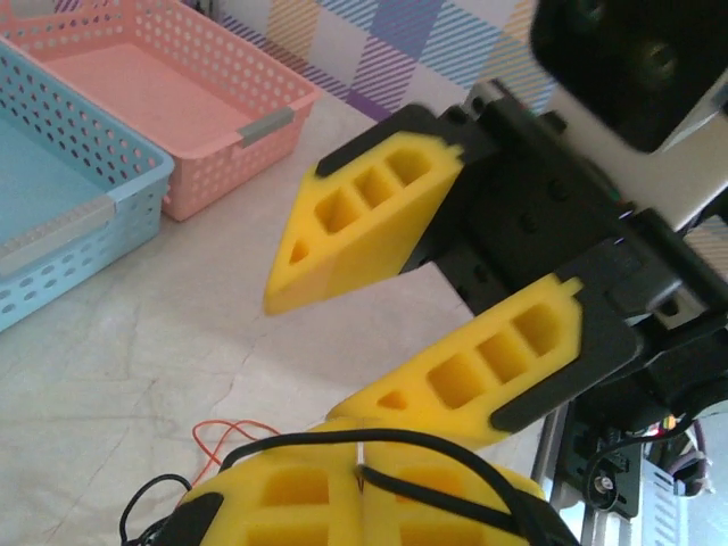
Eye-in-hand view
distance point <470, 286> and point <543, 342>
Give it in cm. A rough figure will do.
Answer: ~6 cm
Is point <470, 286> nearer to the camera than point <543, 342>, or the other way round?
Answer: point <543, 342>
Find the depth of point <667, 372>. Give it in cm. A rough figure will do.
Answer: ~33 cm
